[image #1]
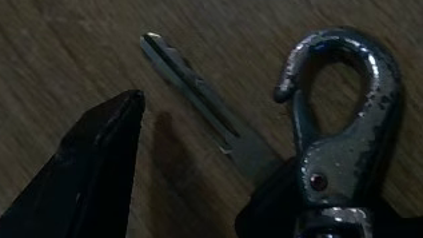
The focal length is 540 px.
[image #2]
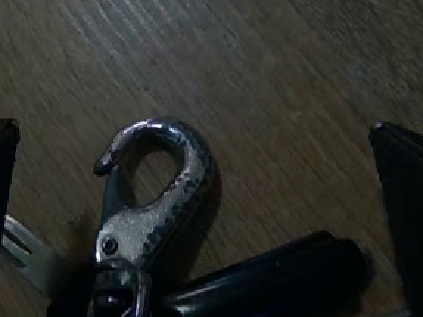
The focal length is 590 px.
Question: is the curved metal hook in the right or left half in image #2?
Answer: left

